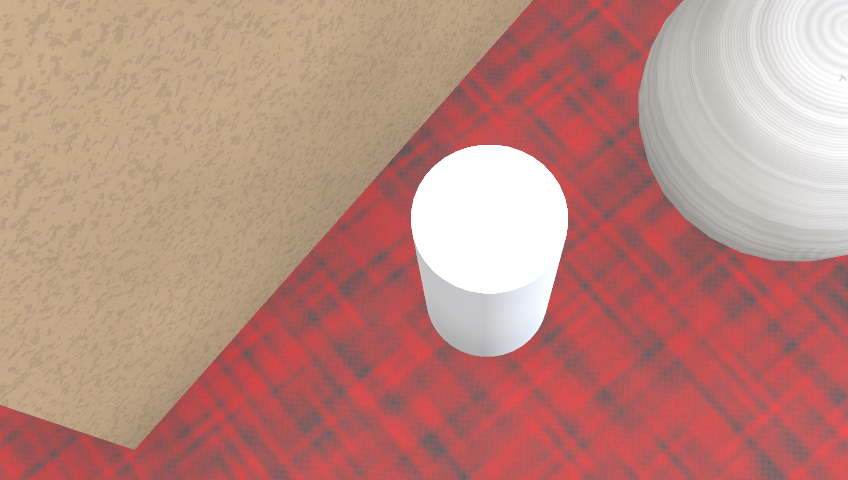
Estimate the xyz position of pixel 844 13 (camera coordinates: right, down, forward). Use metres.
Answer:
(0.084, -0.045, 0.206)

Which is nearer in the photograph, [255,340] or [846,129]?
[846,129]

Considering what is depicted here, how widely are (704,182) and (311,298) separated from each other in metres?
0.104

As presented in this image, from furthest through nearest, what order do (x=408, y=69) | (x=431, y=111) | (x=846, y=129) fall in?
(x=431, y=111) > (x=408, y=69) > (x=846, y=129)

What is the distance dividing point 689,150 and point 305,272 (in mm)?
104

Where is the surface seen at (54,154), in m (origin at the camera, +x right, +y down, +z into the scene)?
(-0.054, -0.012, 0.151)

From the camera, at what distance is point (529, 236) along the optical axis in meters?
0.204

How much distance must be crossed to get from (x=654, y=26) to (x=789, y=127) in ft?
0.291

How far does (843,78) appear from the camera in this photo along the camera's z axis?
203mm

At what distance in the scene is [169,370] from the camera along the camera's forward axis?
244 mm

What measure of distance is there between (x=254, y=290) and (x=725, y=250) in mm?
120

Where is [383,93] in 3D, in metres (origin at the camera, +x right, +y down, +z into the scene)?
(-0.009, -0.034, 0.243)

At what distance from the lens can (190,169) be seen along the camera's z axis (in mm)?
188

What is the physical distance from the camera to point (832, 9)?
206mm

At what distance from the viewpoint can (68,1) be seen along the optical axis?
0.132m

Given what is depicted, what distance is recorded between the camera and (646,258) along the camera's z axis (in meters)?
0.267

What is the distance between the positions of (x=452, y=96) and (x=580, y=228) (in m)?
0.051

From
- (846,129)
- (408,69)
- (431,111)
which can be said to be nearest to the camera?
(846,129)

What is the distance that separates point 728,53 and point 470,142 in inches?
3.31

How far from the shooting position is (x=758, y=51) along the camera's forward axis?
0.685 feet

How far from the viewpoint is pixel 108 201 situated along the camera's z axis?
172 mm

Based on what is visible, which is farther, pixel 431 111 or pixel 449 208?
pixel 431 111
